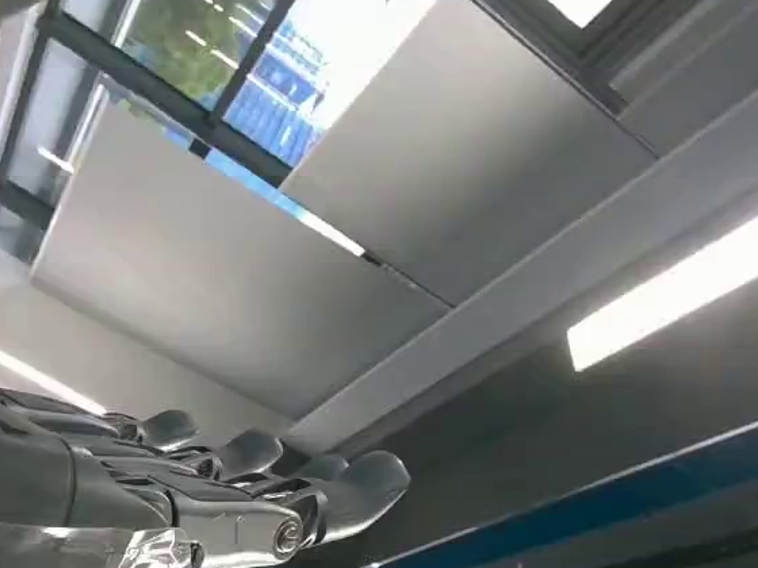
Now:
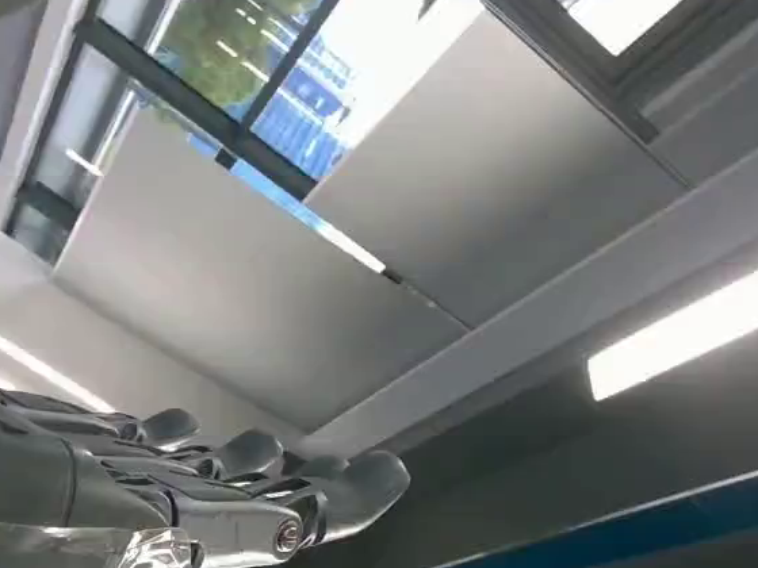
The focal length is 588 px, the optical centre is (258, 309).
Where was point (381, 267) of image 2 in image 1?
[360, 250]
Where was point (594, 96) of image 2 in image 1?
[563, 69]
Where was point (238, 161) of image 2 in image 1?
[212, 150]
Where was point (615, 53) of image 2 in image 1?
[581, 25]
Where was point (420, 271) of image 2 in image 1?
[399, 252]
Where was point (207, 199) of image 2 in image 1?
[183, 191]
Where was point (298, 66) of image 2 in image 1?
[268, 53]
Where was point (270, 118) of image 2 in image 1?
[243, 107]
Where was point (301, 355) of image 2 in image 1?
[285, 342]
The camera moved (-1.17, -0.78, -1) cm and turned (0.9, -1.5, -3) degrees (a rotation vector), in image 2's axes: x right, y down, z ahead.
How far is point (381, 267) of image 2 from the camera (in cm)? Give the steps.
In image 1: (360, 250)
Lens distortion: small
Corrected for the turn = (360, 250) rotated by (-0.9, 1.5, 3) degrees = (378, 265)
Disparity in x = 378 − 381 = -3 px, too small to triangulate
Depth by eye ≈ 336.5 cm
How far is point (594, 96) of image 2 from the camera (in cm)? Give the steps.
In image 1: (563, 69)
Lens distortion: small
Corrected for the turn = (563, 69) rotated by (-0.9, 1.5, 3) degrees = (593, 93)
Disparity in y = 93 − 96 = -3 px, too small to triangulate
Depth by eye ≈ 251.3 cm
